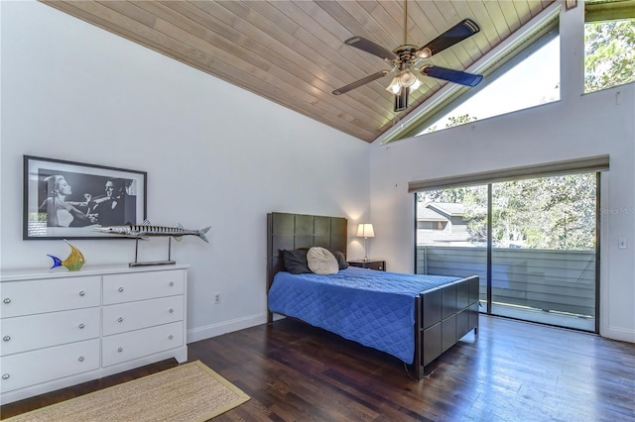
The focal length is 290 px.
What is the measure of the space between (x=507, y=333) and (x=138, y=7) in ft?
16.7

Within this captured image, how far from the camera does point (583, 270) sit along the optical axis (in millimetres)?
3629

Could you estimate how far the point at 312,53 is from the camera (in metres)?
3.46

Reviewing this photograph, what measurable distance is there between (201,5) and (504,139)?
162 inches

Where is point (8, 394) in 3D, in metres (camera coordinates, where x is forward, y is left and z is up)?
(1.96, 2.08, -1.24)

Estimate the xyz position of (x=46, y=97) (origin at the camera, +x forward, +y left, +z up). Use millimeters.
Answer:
(2398, 2236, 936)

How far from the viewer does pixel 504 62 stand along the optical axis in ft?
14.4

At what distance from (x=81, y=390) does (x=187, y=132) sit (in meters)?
2.46

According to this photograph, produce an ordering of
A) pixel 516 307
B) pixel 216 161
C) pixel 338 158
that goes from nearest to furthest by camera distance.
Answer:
pixel 216 161
pixel 516 307
pixel 338 158

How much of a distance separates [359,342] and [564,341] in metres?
2.41

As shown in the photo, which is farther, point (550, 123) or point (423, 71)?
point (550, 123)

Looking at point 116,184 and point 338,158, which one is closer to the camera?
point 116,184

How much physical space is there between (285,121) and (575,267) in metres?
4.29

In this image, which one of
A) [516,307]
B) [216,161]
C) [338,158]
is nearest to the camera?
[216,161]

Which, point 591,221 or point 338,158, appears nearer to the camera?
point 591,221

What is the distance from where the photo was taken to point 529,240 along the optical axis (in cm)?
401

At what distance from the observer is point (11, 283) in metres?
1.96

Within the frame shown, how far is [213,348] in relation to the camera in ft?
9.87

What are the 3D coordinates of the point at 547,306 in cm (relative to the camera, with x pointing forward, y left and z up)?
(388, -306, -128)

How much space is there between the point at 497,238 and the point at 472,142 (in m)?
1.49

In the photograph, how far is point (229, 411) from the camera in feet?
6.42

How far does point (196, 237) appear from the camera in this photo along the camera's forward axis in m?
3.23

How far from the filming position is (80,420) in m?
1.85
